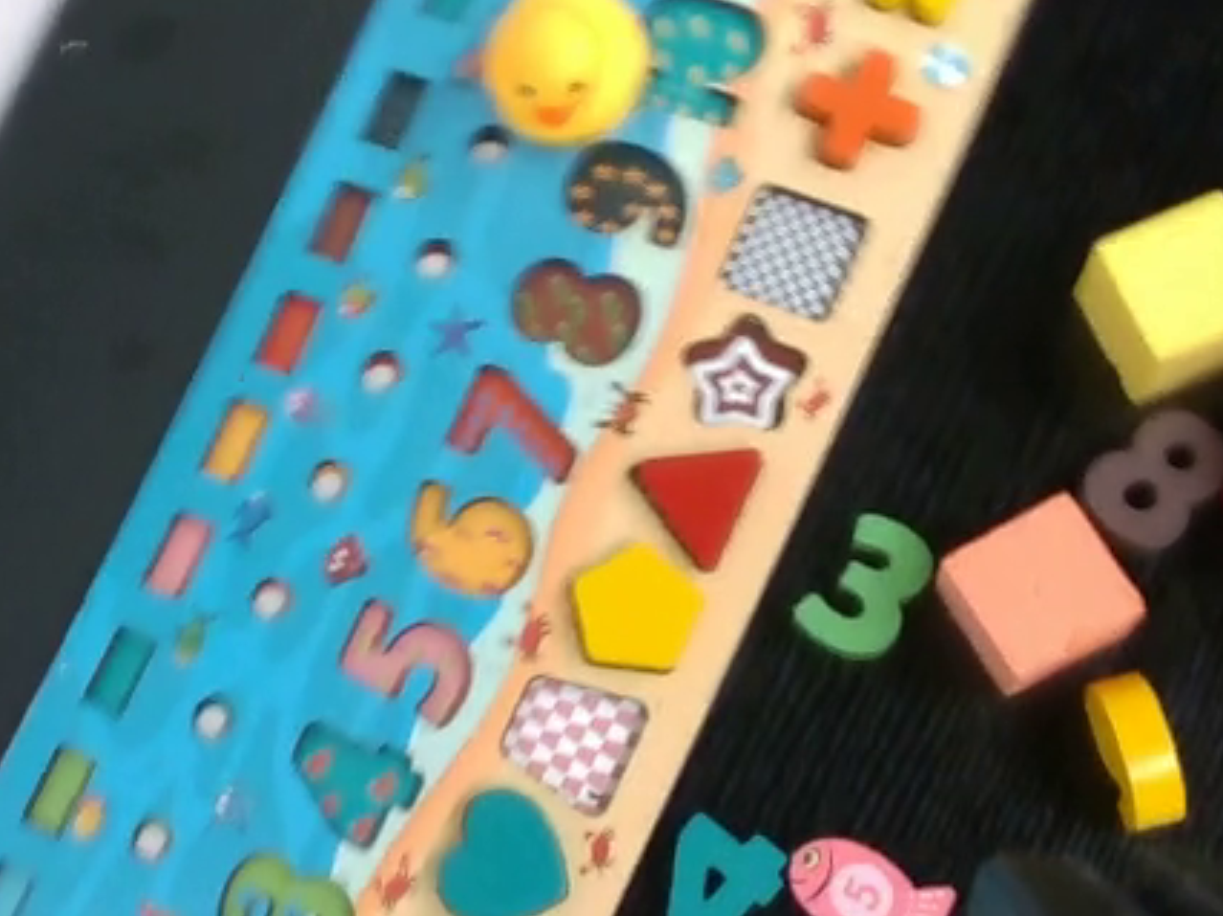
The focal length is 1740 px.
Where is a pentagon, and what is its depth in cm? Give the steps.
Pixel: (638, 601)
Opposite edges: (575, 607), (701, 607)
Span in the image = 701 − 575 = 126 px
Actual span ≈ 3.4 cm
Distance from the camera = focal length × actual span / span in the image = 1740 × 3.4 / 126 = 47.0 cm
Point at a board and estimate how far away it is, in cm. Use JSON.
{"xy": [81, 693], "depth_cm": 51.5}
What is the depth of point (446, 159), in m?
0.53
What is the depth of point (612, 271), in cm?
51.0
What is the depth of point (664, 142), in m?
0.52
